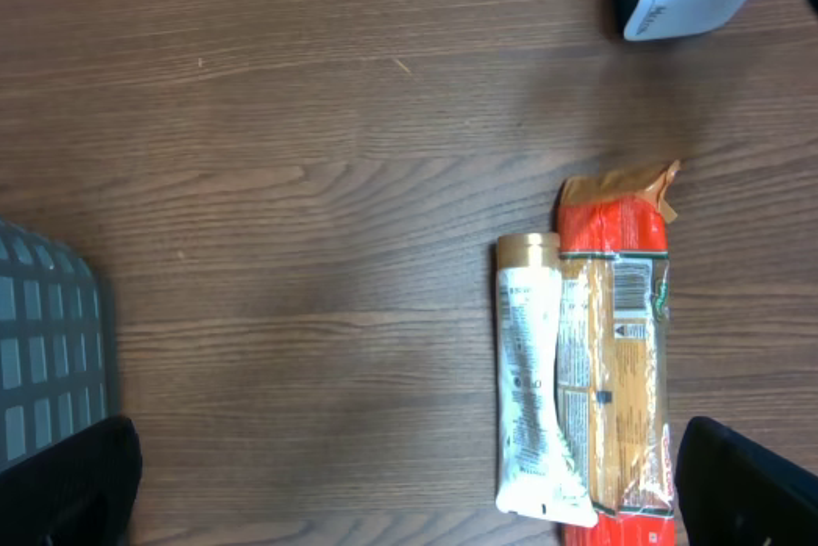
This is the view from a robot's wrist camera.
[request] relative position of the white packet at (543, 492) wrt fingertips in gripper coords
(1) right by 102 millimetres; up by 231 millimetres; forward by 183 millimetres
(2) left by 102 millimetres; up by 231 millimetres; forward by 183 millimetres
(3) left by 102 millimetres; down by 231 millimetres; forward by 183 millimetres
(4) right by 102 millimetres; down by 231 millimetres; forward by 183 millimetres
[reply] 4
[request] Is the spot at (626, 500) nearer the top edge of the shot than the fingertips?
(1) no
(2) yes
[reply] 1
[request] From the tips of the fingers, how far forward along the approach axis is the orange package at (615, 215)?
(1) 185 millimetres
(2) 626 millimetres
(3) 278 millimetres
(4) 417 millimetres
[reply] 3
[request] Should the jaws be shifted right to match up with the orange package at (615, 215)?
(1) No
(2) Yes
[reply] 2
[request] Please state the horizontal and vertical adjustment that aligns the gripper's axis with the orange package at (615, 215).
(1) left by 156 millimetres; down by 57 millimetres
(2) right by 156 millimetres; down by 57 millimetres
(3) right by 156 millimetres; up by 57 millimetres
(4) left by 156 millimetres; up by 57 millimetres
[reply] 2
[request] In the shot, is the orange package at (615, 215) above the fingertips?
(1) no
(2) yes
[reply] 2
